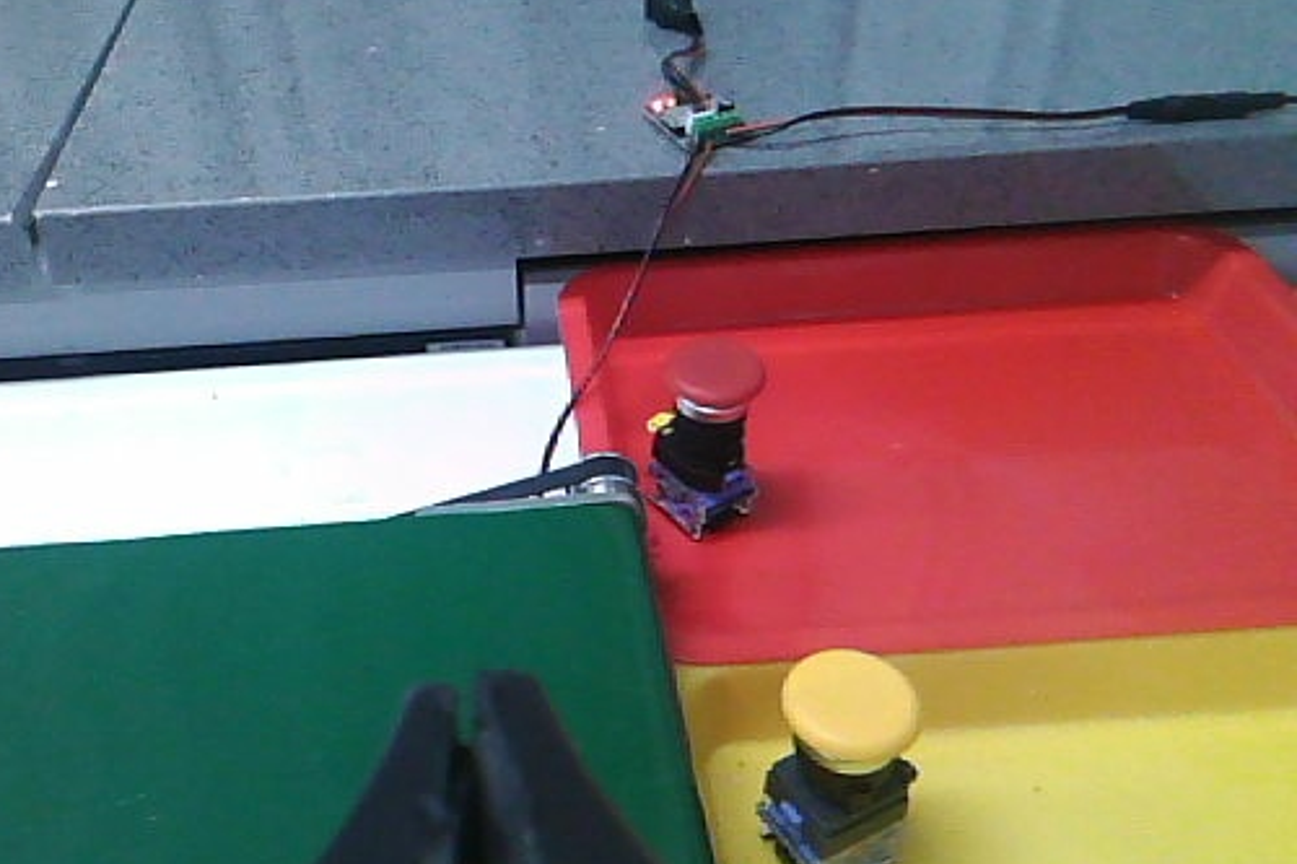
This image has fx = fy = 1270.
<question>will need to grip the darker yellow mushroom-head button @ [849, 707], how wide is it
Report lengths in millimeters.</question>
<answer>36 mm.</answer>
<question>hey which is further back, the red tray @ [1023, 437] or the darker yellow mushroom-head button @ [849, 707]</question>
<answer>The red tray.</answer>
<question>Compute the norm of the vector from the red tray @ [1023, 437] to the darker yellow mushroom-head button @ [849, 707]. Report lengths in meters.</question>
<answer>0.247 m.</answer>
